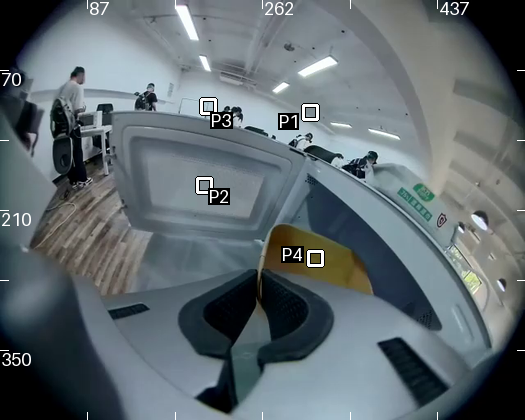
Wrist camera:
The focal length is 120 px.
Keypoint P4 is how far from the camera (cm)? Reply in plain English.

Depth: 17.4 centimeters.

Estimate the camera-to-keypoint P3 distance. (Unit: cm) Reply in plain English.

Depth: 416.1 centimeters.

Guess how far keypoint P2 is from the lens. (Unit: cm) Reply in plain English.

The depth is 21.6 centimeters.

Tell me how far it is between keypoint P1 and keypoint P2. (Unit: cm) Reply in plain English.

It comes to 639.1 centimeters.

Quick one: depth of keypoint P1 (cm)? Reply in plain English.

It's about 449.6 centimeters away.

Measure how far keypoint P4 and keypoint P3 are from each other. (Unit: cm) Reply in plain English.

It comes to 635.0 centimeters.

